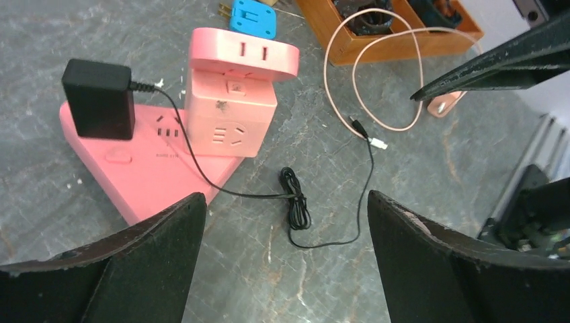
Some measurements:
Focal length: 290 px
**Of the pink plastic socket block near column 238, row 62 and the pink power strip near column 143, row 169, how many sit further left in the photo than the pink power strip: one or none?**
None

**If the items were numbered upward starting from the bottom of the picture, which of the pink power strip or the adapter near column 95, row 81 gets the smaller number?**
The pink power strip

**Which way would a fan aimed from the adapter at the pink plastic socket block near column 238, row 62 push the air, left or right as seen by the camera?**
Right

